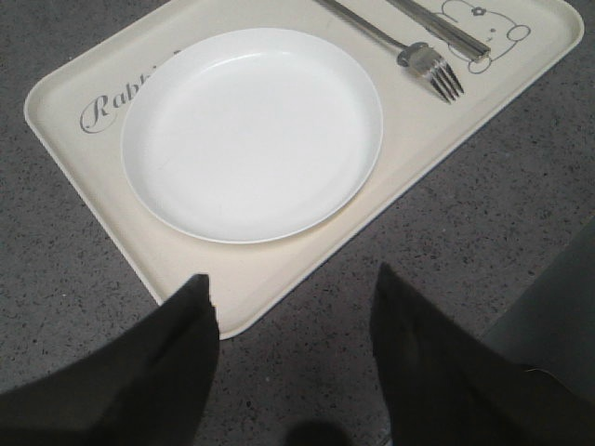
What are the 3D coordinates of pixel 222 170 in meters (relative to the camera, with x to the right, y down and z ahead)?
(-0.054, -0.023, 0.326)

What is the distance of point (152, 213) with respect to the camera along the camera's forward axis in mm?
297

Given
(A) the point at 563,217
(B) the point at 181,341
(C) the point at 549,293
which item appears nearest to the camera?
(B) the point at 181,341

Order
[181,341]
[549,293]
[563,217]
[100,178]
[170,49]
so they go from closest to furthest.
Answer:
[181,341], [549,293], [563,217], [100,178], [170,49]

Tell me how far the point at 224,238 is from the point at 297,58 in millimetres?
159

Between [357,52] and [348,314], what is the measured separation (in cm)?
21.2

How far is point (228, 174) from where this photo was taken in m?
0.324

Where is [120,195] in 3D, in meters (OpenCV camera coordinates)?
(-0.127, -0.005, 0.326)

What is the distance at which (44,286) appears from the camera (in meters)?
0.299

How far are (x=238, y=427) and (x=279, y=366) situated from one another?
3.8cm

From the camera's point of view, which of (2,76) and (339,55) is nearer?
(339,55)

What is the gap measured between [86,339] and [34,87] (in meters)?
0.212

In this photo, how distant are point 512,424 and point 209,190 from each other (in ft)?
0.903

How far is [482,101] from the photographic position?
336 mm

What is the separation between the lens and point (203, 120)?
1.142ft

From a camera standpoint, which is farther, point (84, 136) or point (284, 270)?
point (84, 136)

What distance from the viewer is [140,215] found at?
31.7 centimetres

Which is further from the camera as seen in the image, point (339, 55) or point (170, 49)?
point (170, 49)

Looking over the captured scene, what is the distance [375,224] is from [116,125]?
21.3 centimetres

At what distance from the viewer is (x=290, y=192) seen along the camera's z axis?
12.32 inches

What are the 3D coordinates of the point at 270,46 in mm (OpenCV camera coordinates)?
(-23, -125, 366)

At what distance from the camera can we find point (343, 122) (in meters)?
0.334

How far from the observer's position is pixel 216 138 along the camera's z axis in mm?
339
